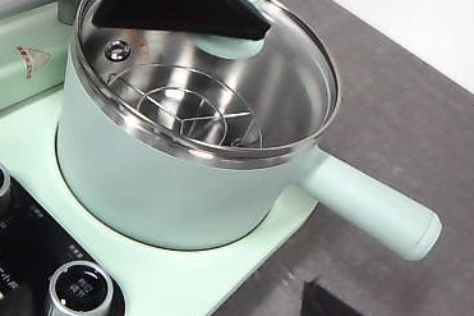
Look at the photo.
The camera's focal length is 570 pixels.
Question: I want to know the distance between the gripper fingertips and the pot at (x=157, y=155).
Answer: 16.6 centimeters

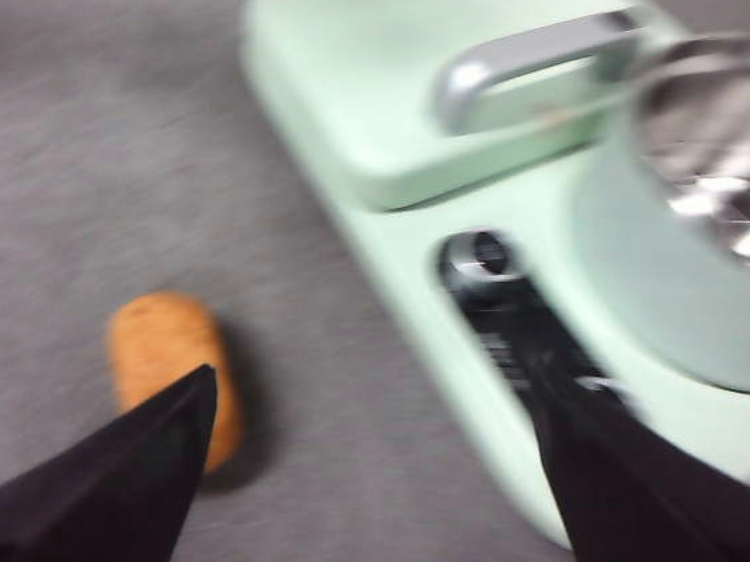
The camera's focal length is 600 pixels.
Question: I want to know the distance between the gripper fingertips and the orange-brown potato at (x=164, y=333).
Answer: 18.5 centimeters

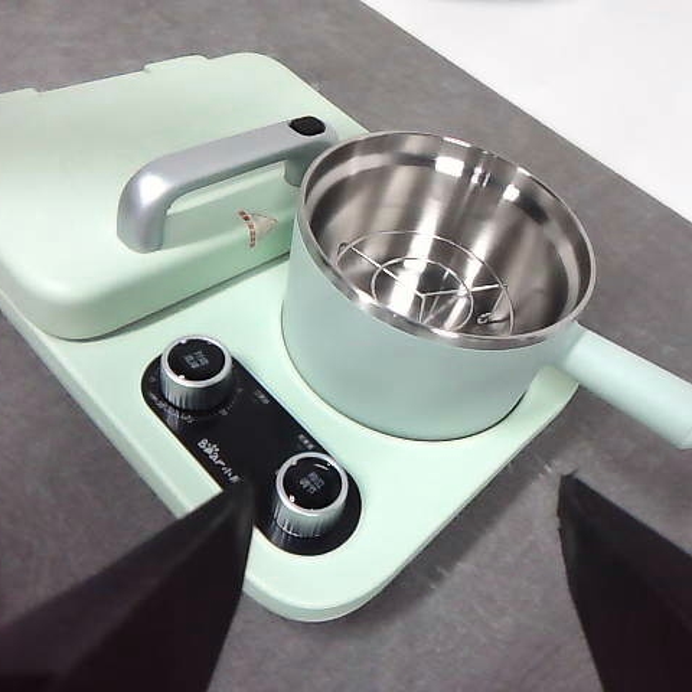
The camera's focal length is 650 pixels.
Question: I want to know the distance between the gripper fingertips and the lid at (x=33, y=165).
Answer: 33.0 centimeters

